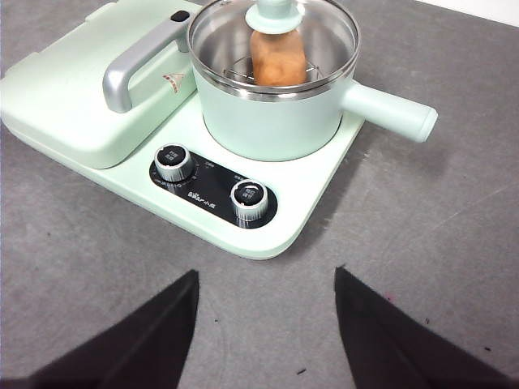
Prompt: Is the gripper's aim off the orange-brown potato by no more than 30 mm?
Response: no

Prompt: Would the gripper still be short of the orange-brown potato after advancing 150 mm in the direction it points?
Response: yes

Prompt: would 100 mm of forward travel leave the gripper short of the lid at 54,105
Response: yes

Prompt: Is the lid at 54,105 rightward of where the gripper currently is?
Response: no

